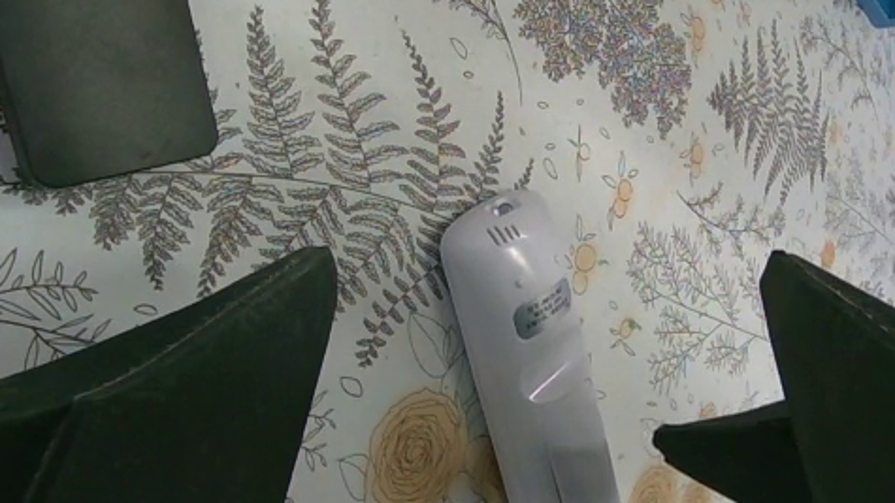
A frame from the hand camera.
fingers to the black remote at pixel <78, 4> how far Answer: Approximately 4.3 inches.
